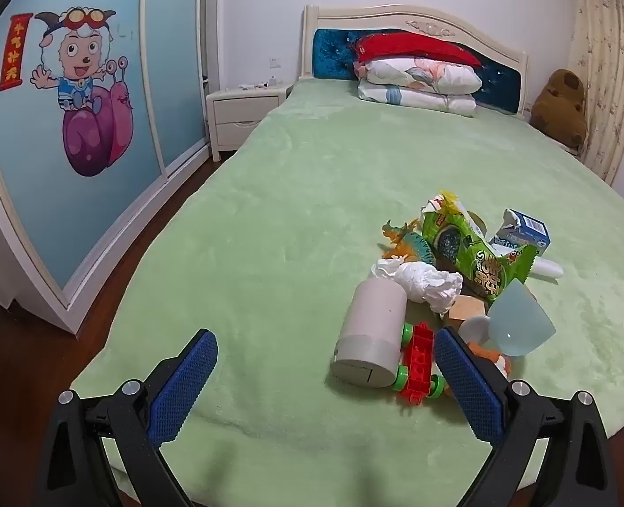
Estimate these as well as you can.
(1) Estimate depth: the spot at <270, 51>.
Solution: 154.0 centimeters.
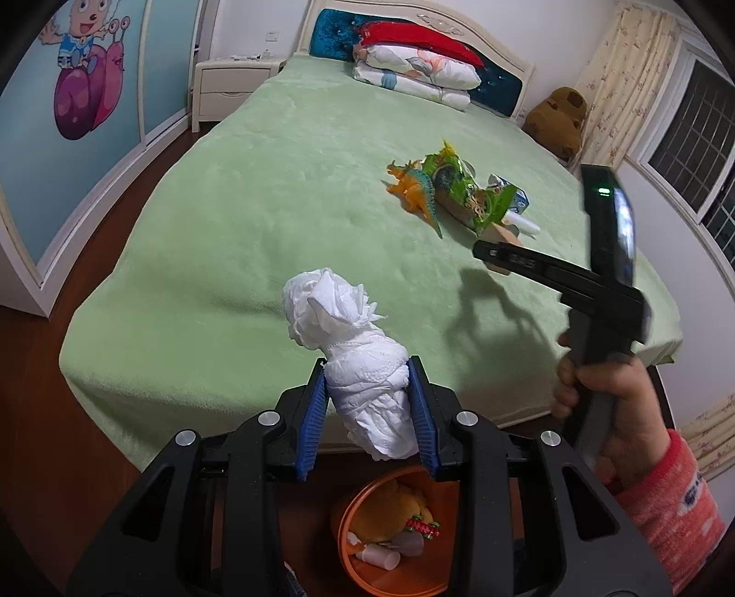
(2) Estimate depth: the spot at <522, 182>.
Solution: 63.5 centimeters.
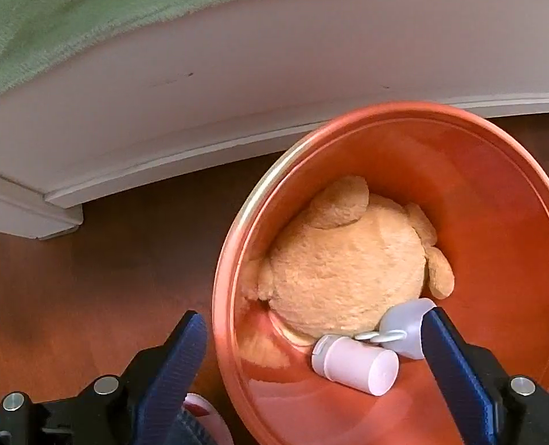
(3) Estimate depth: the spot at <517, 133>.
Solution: 45.2 centimeters.
